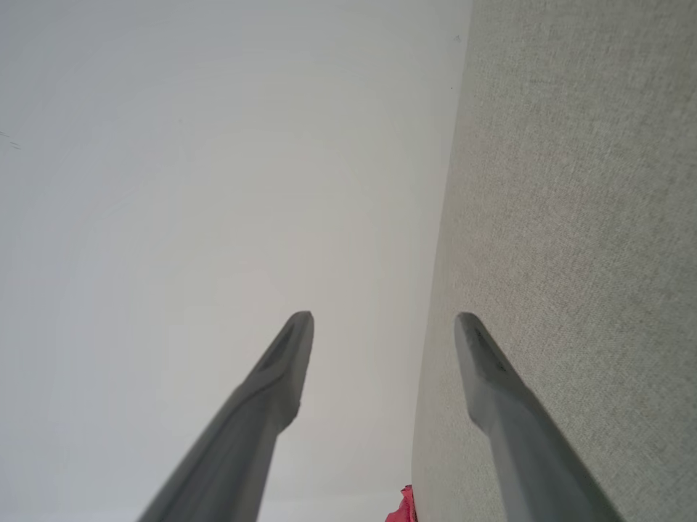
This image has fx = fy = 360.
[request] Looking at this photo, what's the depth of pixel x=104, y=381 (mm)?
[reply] It's 802 mm away.
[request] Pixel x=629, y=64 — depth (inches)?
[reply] I'd say 5.1 in.
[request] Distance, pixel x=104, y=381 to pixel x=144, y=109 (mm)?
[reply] I'd say 588 mm.
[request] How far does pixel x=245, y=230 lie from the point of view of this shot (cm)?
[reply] I'd say 65.7 cm.
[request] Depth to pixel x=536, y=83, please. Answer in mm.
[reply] Estimated at 195 mm.
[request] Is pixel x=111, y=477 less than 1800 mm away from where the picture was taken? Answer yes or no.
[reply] Yes
